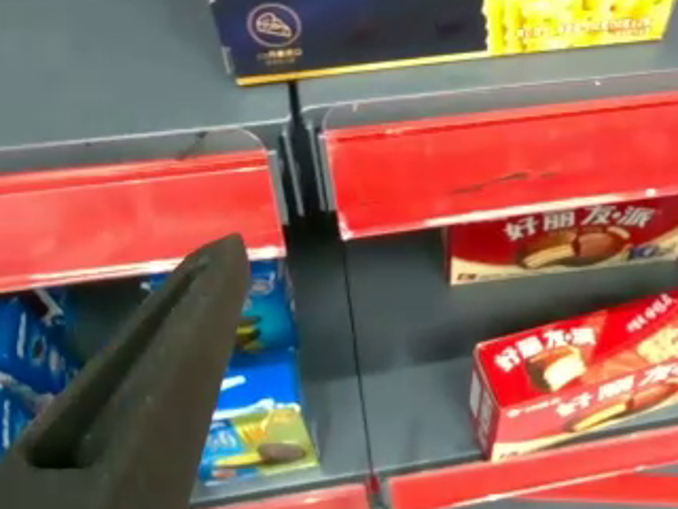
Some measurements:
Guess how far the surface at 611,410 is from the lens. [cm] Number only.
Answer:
52.3
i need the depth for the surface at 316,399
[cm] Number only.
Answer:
60.6
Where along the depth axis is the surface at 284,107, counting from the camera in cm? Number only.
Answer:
25.0
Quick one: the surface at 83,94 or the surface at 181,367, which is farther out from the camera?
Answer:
surface at 83,94
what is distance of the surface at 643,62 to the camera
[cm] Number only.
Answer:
23.8
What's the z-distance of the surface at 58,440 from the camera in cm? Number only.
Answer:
8.5
